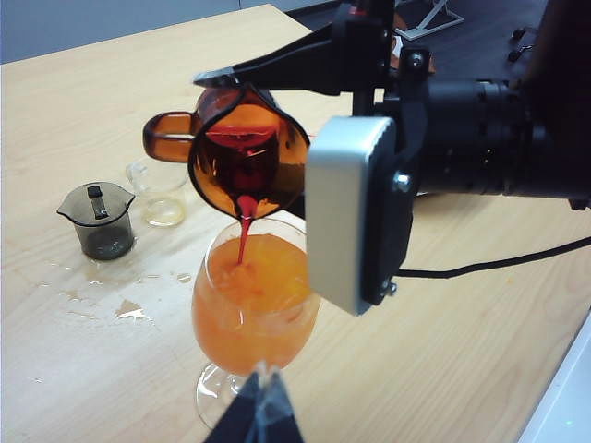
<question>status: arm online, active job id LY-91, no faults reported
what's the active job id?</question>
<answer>LY-91</answer>
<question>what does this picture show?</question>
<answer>a robot gripper pouring red liquid from an amber pitcher into a stemmed glass on a wooden table.</answer>
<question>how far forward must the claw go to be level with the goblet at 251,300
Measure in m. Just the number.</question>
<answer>0.109</answer>
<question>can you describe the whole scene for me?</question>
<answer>a black robot gripper is tipping an amber glass pitcher so red liquid pours into a stemmed glass that already holds an orange drink. they're over a light wooden table with some small spills on it, and a small dark cup and a small clear cup sit off to the left. the tip of another gripper pokes in at the bottom edge.</answer>
